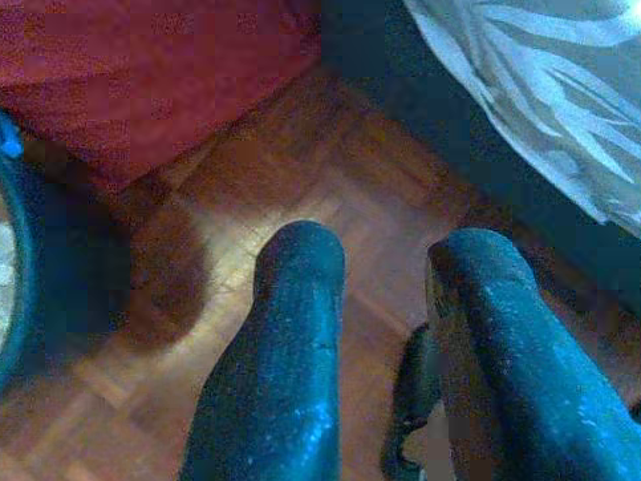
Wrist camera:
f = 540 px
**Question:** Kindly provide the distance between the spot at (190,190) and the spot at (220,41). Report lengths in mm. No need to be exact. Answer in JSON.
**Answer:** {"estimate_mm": 214}

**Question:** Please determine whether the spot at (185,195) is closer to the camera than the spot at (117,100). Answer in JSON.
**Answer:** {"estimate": false}

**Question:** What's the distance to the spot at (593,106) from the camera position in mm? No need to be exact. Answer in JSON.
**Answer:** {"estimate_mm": 331}

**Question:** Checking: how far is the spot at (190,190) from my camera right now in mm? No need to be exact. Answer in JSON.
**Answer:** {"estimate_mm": 657}

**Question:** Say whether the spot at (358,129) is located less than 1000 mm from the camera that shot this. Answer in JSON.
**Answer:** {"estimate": true}

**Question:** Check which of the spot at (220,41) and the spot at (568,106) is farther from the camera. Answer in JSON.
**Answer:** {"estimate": "spot at (220,41)"}

